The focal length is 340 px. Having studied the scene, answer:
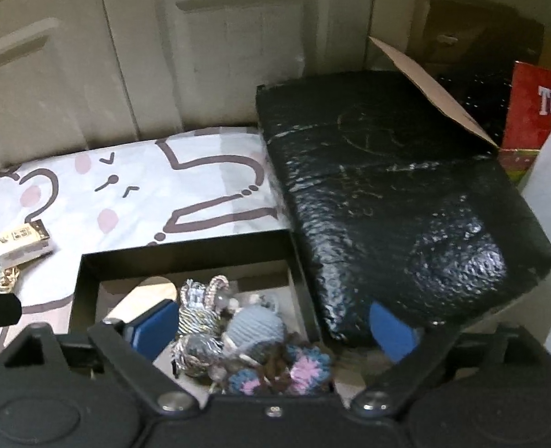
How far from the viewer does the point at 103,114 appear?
1.431 ft

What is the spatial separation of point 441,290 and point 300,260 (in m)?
0.119

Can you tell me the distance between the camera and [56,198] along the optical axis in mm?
413

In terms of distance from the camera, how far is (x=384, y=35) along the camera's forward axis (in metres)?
0.412

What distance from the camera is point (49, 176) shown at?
43.8cm

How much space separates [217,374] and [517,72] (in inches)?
16.65

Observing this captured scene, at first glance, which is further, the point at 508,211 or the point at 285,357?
the point at 508,211

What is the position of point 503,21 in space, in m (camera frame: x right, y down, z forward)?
(0.369, -0.325, 0.381)

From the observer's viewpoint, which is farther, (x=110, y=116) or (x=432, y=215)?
(x=110, y=116)

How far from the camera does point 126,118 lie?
45.2 cm

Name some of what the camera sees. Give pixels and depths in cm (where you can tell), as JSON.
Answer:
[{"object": "black open box", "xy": [88, 268], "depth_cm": 27.8}, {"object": "large black wrapped package", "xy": [398, 195], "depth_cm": 29.3}, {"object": "red carton", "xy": [540, 108], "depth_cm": 29.6}, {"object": "silver braided cord charm", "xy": [200, 309]}, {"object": "grey knitted ball", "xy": [257, 330], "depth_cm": 25.1}]

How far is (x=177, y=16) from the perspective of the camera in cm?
35.0

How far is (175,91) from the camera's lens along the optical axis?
43.7cm

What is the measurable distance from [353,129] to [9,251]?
1.368 feet

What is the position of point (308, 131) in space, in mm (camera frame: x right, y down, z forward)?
(36, -100, 358)

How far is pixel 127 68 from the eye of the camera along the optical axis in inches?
15.39

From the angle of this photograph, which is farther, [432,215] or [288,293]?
[288,293]

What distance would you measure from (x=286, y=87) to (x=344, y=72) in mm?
92
